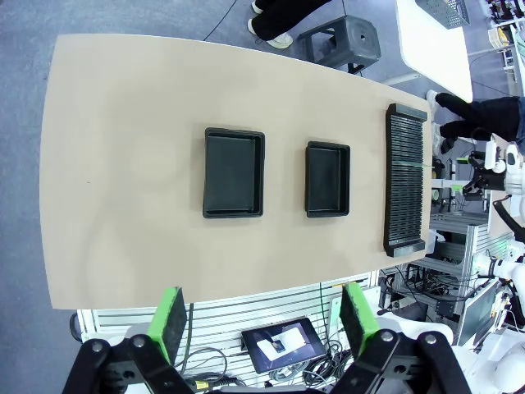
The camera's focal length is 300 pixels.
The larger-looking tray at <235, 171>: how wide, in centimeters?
around 12.9 cm
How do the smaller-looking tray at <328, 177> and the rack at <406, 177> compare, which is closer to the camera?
the smaller-looking tray
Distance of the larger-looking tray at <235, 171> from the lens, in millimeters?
around 660 mm
